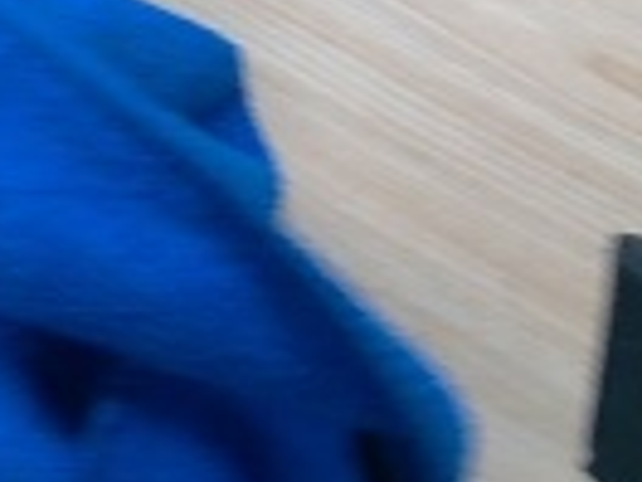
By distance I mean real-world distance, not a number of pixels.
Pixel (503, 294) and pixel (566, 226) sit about 22 mm from each other.
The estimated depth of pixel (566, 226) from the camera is 218 mm.
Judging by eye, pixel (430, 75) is 240 mm from the camera.
